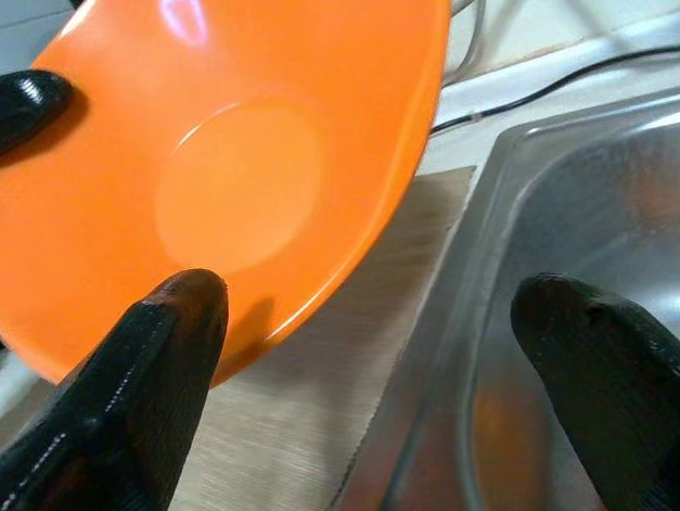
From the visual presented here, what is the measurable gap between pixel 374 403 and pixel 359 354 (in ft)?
0.12

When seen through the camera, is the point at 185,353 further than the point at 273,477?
No

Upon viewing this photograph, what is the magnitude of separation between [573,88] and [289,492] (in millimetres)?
409

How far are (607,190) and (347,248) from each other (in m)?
0.30

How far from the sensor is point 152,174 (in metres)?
0.21

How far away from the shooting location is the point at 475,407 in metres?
0.20

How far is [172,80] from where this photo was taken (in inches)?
8.20

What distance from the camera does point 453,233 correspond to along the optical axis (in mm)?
302

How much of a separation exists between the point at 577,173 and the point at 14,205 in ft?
1.14

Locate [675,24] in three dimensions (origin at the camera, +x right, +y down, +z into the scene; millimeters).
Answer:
(274, -188, 356)

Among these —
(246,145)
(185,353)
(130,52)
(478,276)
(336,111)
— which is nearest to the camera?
(185,353)

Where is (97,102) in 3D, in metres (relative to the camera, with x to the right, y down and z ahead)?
(-0.117, -0.074, 0.208)

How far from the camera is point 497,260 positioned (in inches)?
10.39

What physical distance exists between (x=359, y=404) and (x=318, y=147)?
122mm

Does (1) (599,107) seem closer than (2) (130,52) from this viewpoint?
No

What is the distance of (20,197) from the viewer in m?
0.18

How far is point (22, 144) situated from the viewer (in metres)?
0.19

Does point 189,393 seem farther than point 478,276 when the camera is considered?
No

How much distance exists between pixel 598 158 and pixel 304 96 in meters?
0.25

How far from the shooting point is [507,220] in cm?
29.2

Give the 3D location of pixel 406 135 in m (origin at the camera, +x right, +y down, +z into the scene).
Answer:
(0.018, -0.033, 0.117)

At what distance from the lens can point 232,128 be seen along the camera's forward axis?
196 mm

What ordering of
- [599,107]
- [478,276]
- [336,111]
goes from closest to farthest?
[336,111] → [478,276] → [599,107]
